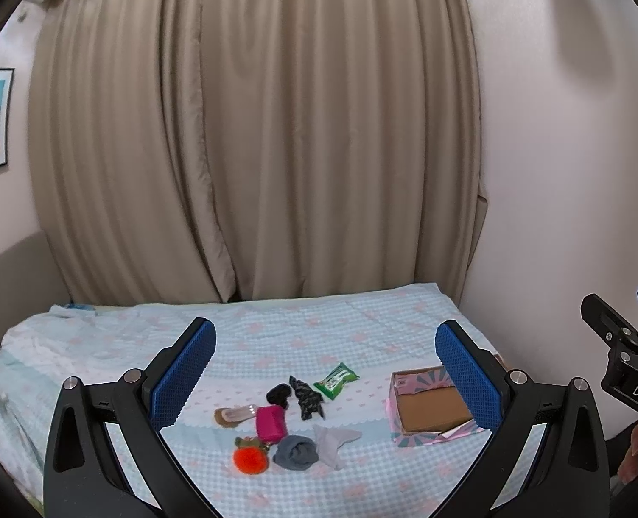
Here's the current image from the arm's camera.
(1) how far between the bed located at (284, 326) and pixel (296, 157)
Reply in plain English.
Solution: Straight-line distance, the bed located at (284, 326) to pixel (296, 157): 603 mm.
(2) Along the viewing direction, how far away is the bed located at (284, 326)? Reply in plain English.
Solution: The estimated depth of the bed located at (284, 326) from the camera is 883 mm.
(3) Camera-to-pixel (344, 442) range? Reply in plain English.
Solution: Pixel (344, 442) is at a depth of 507 mm.
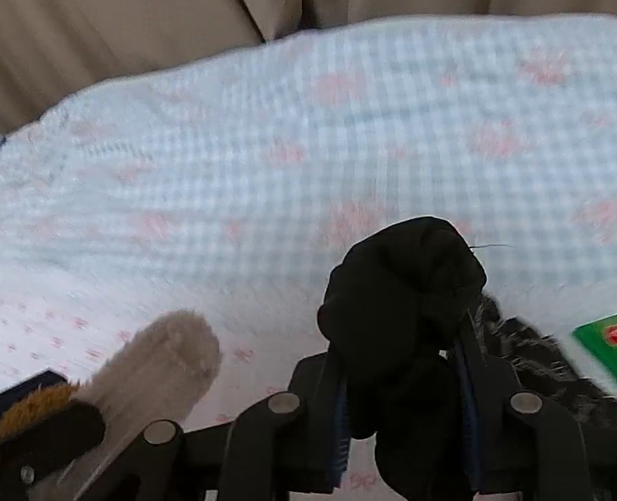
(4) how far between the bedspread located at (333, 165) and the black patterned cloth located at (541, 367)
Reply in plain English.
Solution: Straight-line distance, the bedspread located at (333, 165) to the black patterned cloth located at (541, 367): 241 mm.
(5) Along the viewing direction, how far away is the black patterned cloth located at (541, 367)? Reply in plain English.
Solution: The estimated depth of the black patterned cloth located at (541, 367) from the camera is 179 mm.
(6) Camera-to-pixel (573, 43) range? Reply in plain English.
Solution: Pixel (573, 43) is at a depth of 313 mm.
